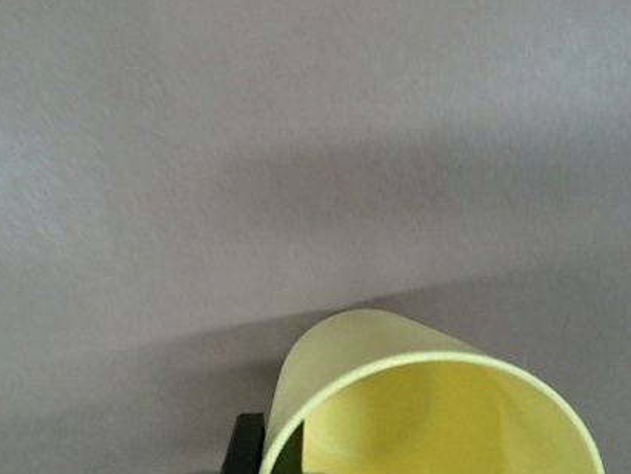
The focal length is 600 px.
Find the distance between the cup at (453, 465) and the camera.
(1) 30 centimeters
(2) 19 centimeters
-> (2) 19 centimeters
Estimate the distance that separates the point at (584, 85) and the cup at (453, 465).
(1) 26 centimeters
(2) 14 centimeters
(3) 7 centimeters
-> (2) 14 centimeters
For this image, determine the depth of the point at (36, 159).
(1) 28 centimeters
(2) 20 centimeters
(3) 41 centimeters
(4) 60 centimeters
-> (2) 20 centimeters
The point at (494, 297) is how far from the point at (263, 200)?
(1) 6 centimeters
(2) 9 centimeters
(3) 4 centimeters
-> (2) 9 centimeters
